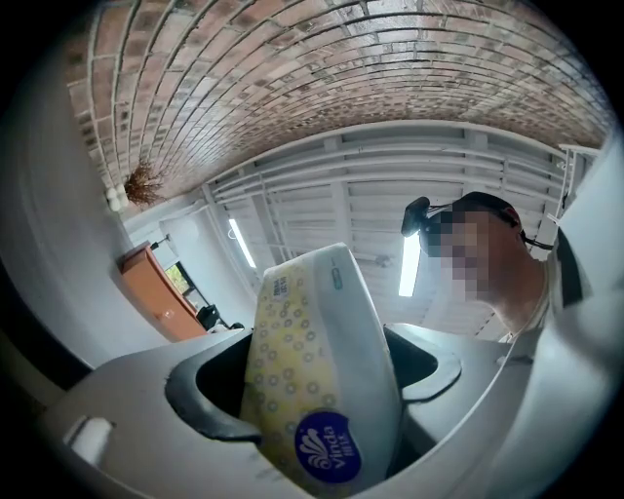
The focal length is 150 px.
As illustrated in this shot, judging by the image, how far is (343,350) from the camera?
6.9 centimetres
